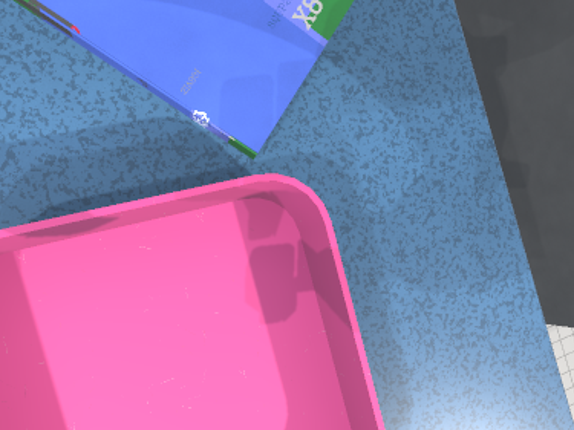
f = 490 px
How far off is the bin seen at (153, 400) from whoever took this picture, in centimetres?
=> 22.6 centimetres
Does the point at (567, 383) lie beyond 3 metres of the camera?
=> no
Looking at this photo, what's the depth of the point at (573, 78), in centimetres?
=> 41.9 centimetres
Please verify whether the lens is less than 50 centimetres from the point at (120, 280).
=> yes
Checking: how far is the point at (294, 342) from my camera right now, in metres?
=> 0.242 metres
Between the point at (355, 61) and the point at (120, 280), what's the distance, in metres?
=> 0.163 metres
